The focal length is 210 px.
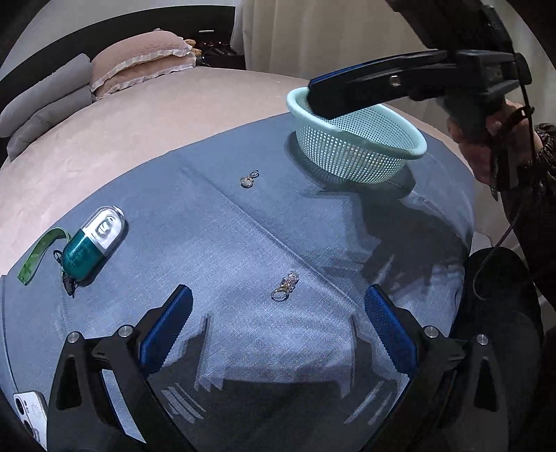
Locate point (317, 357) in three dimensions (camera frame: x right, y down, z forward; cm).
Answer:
(2.7, 8.6, 11.9)

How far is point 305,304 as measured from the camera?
144 mm

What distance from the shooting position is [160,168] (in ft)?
0.77

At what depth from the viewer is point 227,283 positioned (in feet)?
0.49

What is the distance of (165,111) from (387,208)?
19.27 inches

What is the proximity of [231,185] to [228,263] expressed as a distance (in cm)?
9.7

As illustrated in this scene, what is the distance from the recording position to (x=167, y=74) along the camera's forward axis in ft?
2.92

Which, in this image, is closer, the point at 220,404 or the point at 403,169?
the point at 220,404

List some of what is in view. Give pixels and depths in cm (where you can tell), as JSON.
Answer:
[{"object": "blue cloth", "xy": [243, 243], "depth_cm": 17.6}, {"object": "green strap", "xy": [38, 255]}, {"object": "mint-green mesh basket", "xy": [361, 146]}, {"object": "round silver pendant", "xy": [248, 179], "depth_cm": 23.4}]

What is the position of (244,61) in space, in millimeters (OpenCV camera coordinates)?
(-263, -1378, 1384)

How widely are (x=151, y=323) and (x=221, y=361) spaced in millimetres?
64

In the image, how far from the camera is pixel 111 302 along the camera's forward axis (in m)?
0.12

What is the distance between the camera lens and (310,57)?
3.484 feet

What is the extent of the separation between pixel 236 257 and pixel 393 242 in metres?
0.15

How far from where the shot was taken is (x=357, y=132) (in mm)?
338

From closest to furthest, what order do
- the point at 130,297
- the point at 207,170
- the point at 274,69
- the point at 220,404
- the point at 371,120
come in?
the point at 220,404 → the point at 130,297 → the point at 207,170 → the point at 371,120 → the point at 274,69

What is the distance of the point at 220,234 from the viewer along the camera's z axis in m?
0.18

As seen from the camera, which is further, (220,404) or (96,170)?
(96,170)
